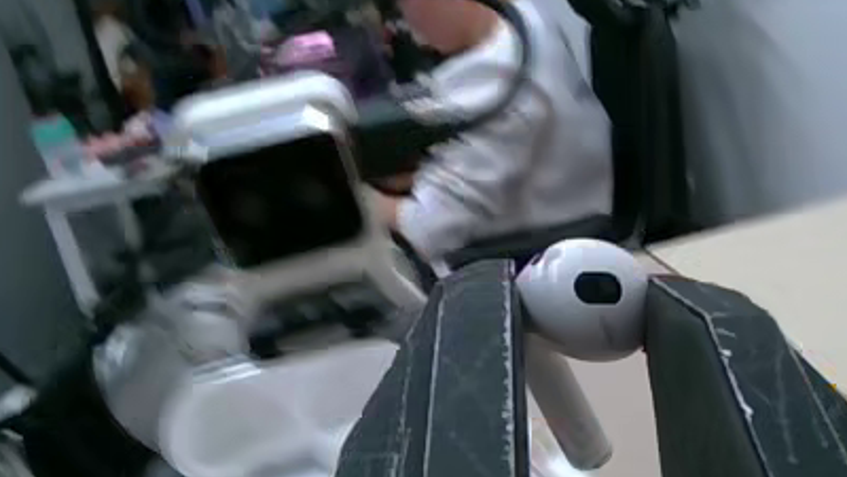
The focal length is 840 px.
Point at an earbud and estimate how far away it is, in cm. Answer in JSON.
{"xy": [585, 289], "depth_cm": 9.9}
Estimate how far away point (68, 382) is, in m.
0.305
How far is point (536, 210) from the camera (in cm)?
122.6
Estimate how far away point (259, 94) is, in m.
0.221
